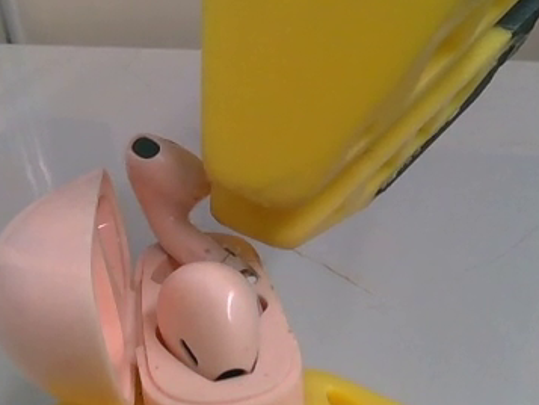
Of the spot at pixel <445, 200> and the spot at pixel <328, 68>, the spot at pixel <328, 68> is higher.
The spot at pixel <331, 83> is 163 mm above the table.
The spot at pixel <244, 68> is 164 mm above the table.
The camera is 189 mm above the table.
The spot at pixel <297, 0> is 172 mm above the table.
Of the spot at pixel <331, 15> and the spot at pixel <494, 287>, the spot at pixel <331, 15> is higher.
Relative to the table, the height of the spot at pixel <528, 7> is 155 mm.
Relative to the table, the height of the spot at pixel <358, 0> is 172 mm.
